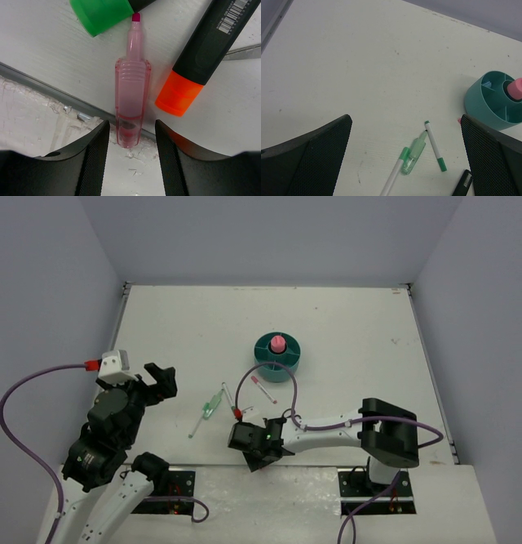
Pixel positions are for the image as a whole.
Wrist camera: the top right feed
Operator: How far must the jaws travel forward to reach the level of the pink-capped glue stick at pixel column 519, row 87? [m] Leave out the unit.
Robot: 0.20
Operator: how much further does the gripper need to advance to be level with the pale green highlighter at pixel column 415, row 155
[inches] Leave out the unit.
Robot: 4
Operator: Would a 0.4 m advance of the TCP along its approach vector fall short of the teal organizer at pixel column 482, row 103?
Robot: No
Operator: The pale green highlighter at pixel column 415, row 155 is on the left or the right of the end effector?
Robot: right
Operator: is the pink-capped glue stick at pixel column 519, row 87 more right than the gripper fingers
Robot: Yes
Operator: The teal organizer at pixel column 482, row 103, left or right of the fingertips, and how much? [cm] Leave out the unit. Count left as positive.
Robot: -17
